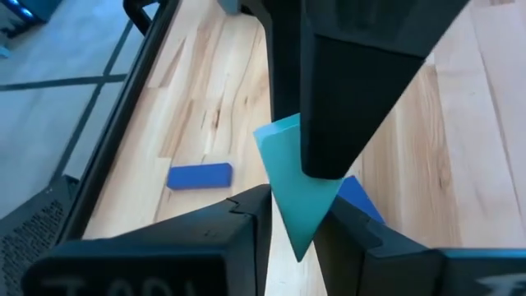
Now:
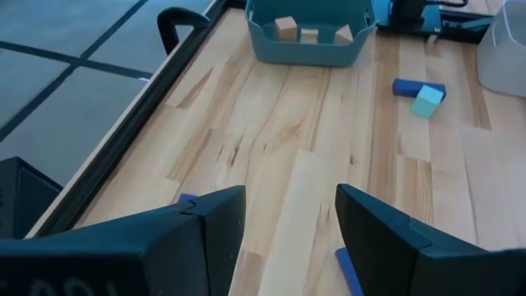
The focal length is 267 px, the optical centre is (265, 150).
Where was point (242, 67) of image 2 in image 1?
[213, 28]
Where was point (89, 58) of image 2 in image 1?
[110, 73]
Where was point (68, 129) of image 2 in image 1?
hidden
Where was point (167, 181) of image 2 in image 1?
[160, 159]
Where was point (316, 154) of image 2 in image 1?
hidden
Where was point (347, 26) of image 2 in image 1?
out of view
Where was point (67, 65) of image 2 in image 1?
[95, 85]
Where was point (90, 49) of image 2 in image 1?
[109, 65]
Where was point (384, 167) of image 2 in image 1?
hidden
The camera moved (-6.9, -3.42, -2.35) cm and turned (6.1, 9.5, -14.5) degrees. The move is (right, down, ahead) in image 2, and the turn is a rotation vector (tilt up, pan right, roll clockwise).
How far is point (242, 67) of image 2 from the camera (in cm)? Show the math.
Match in image 1: (213, 28)
Lens distortion: small
Corrected for the turn = (213, 28) rotated by (-6.1, -9.5, 14.5) degrees = (198, 43)
Shift in x = 198 − 242 = -44 px
Pixels from centre = 198 − 265 = -67 px
Depth = (focal length × move right − pixels from centre × move ahead) / shift = (267 × (-6.9) − (-67) × (-2.35)) / (-44) = (-1842.3 − 157.45) / (-44) = -1999.75 / (-44) = 45.4 cm
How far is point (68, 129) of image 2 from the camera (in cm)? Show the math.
Match in image 1: hidden, so can't triangulate
Depth ≈ 146.3 cm
